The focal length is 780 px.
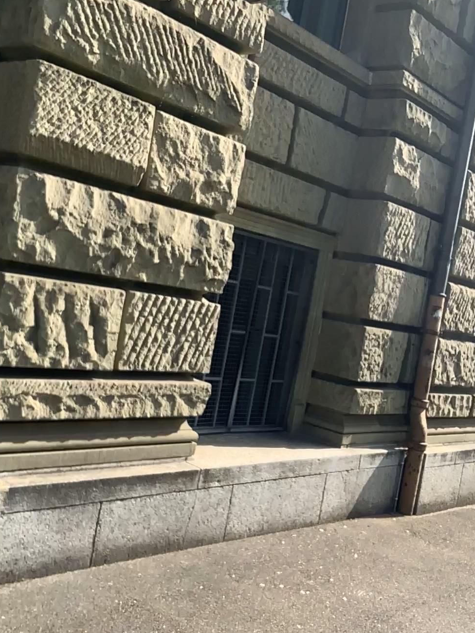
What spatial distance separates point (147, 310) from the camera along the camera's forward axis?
448 cm

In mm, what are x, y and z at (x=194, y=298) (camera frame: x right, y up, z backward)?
(-259, 106, -4802)

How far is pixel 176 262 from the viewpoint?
4.59 meters

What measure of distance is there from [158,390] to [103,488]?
25.9 inches

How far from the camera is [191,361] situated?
15.9 feet

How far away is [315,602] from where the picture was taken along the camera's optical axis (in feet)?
14.3

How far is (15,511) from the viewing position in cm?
388

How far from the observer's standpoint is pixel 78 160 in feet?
13.1

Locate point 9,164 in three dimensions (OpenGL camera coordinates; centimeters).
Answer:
(-113, 75, -393)

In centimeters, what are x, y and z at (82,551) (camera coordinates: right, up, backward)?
(-83, -125, -423)

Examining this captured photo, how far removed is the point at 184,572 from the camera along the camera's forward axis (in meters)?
4.38

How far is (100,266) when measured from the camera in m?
4.20

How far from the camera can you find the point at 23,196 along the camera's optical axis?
3870 millimetres
